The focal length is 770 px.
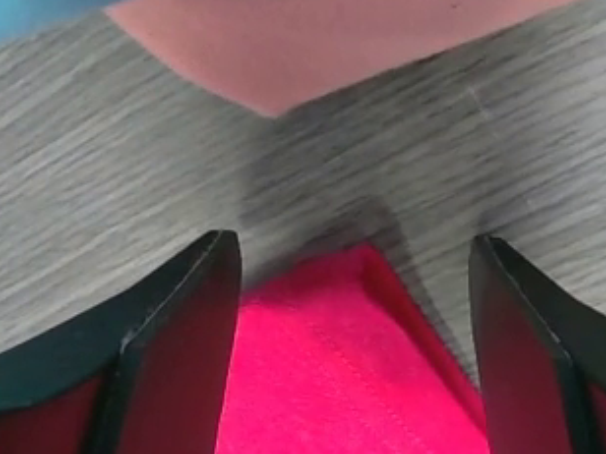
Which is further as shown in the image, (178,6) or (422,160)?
(422,160)

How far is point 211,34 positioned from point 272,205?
0.058 m

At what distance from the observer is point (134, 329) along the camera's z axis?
98 mm

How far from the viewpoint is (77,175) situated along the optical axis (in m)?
0.165

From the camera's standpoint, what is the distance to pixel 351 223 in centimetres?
15.5

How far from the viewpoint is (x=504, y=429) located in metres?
0.112

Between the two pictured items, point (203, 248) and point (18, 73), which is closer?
point (203, 248)

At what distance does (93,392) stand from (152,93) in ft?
0.285

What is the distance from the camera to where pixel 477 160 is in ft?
0.470

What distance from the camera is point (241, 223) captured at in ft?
0.527

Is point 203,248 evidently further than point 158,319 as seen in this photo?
Yes

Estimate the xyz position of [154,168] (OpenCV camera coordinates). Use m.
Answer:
(-0.030, -0.012, 0.160)

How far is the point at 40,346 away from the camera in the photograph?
93 mm

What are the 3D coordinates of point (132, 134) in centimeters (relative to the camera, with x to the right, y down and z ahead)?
(-3.4, -1.9, 15.7)

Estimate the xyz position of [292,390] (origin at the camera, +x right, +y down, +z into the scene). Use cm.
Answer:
(-0.2, 3.6, 17.5)

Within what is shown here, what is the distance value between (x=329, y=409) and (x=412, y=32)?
0.099 m

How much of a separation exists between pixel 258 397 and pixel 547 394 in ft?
0.334

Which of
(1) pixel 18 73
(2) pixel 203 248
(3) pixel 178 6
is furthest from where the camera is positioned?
(1) pixel 18 73

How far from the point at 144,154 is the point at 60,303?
0.045 meters

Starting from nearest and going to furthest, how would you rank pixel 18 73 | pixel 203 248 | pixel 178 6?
pixel 178 6 → pixel 203 248 → pixel 18 73

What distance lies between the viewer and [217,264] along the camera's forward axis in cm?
13.1

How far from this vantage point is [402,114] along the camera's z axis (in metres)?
0.143

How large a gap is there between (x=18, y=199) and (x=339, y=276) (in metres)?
0.071
